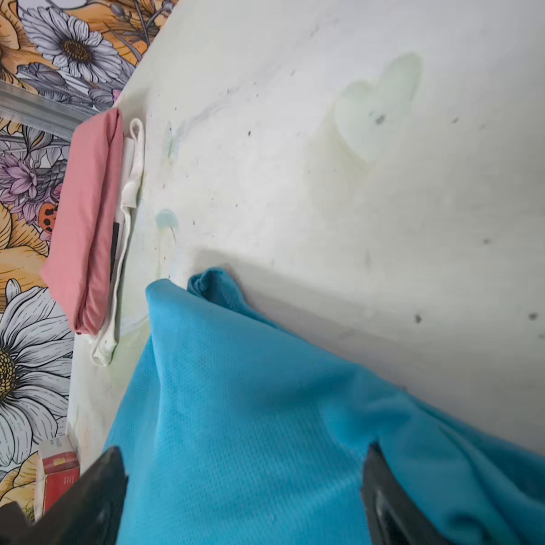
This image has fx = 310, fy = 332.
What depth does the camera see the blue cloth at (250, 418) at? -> 4.9 in
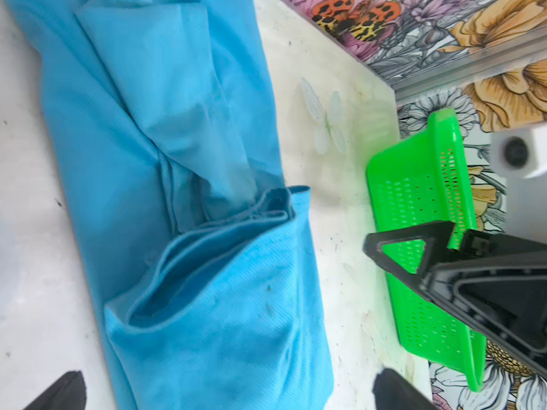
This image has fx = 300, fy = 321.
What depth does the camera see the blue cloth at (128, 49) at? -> 6.3 in
